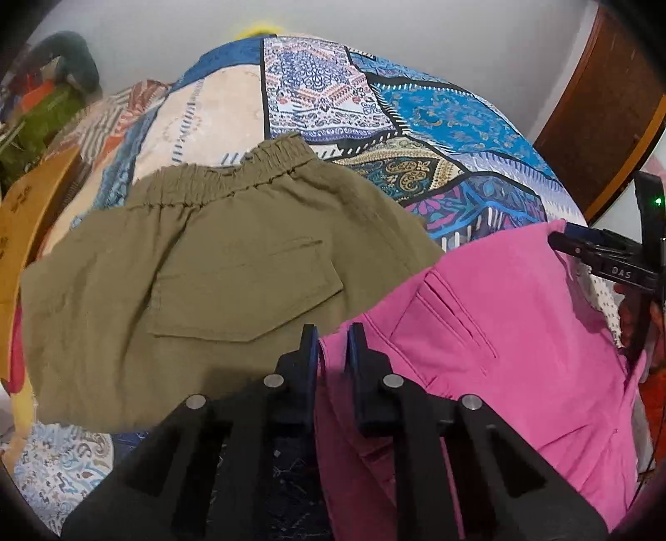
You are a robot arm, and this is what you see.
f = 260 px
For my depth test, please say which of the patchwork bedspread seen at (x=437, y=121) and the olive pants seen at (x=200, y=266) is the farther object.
It would be the patchwork bedspread.
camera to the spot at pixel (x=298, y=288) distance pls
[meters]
The spot at pixel (x=298, y=288) sits about 0.140 m away.
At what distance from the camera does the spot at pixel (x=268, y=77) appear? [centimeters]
Estimated at 28.5 cm.
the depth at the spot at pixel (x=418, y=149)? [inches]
8.3 in or so.
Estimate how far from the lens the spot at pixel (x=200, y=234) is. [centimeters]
Roughly 15.7 cm from the viewpoint.
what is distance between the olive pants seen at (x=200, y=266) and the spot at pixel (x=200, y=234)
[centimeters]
Roughly 2.8 cm.
